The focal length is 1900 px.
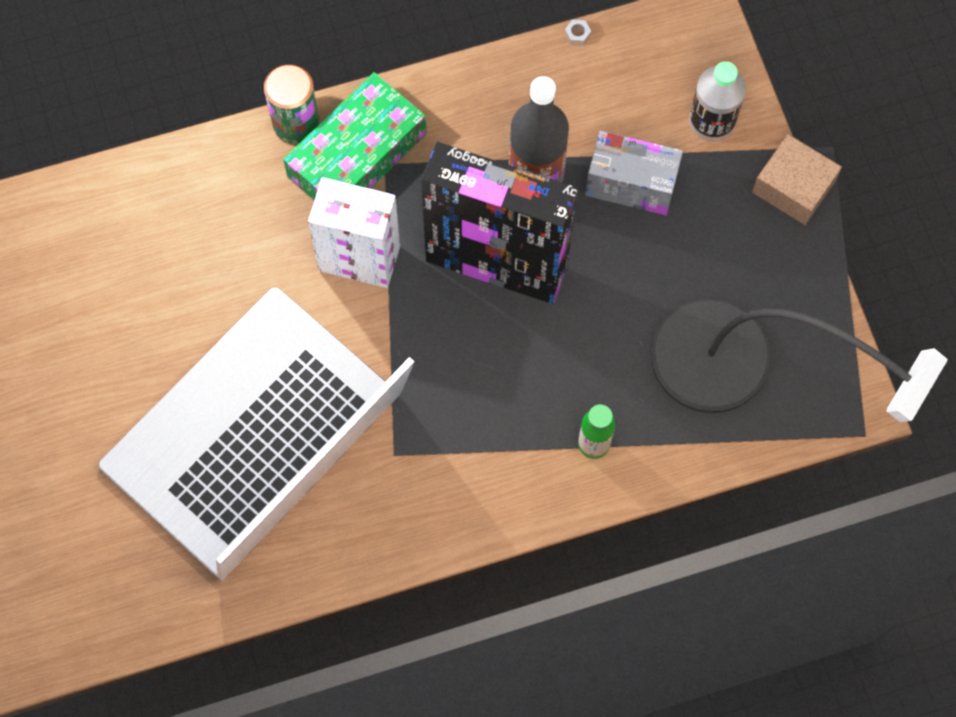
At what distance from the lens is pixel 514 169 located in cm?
234.7

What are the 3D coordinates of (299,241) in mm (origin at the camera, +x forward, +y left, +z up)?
(2617, 247, 162)

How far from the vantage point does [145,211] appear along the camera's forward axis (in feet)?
8.628

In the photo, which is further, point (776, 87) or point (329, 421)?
point (776, 87)

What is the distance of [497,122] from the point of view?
2675 mm

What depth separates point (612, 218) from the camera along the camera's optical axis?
2.628 meters

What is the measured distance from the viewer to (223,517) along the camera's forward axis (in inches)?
97.58

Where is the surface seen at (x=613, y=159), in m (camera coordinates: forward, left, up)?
(2.572, -0.184, 0.271)

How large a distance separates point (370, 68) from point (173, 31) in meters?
0.365

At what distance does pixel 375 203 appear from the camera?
2.440 metres

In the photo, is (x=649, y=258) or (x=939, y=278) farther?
(x=939, y=278)

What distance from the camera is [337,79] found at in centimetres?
339.6

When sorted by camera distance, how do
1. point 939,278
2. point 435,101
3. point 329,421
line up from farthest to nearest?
point 939,278
point 435,101
point 329,421

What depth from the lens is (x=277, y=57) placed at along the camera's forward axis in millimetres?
3409

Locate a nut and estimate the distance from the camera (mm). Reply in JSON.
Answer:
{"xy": [577, 26], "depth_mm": 2713}

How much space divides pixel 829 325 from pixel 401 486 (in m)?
0.615

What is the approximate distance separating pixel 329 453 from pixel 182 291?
408mm

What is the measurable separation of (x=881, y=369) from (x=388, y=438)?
2.204 feet
